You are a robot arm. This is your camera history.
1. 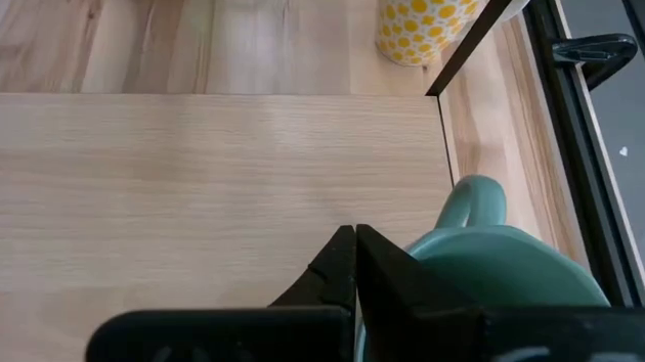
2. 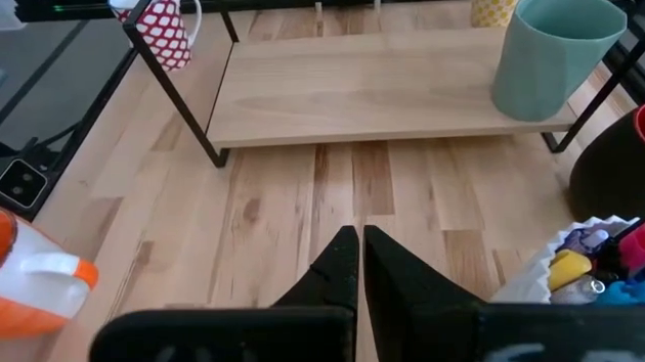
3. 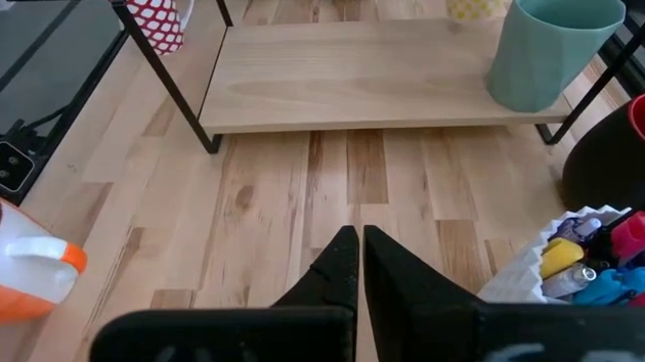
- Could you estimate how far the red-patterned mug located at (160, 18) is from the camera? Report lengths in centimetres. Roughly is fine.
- 48 cm
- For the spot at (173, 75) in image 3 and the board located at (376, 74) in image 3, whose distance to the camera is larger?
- the spot at (173, 75) in image 3
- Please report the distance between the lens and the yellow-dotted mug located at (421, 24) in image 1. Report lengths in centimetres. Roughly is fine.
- 25 cm
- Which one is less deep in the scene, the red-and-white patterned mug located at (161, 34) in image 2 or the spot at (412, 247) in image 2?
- the spot at (412, 247) in image 2
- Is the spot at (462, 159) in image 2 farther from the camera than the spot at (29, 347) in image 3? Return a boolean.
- true
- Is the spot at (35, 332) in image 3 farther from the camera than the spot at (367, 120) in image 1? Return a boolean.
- true
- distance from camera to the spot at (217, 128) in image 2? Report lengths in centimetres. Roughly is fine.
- 38 cm
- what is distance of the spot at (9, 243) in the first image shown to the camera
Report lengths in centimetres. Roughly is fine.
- 19 cm
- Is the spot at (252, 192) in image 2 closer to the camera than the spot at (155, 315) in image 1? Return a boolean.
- false
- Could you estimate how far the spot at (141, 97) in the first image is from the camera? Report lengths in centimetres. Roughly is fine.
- 22 cm
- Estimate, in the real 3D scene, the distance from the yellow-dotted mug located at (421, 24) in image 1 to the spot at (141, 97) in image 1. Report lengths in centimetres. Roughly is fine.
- 21 cm
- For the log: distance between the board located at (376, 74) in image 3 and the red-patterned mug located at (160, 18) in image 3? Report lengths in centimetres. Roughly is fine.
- 32 cm
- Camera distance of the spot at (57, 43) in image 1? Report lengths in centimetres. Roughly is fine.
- 28 cm
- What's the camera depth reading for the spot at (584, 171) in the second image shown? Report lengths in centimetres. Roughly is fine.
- 31 cm
